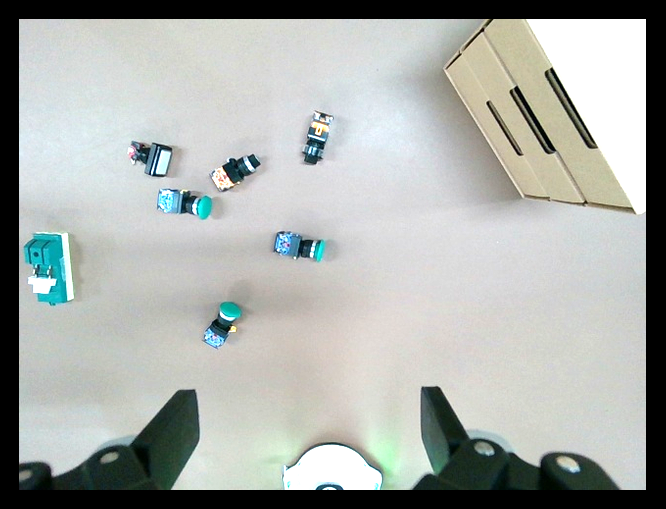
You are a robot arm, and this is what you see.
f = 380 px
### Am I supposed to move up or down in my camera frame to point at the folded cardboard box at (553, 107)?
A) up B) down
A

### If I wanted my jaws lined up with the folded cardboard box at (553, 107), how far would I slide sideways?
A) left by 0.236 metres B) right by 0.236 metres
B

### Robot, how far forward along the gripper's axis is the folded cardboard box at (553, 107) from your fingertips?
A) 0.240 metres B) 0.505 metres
A

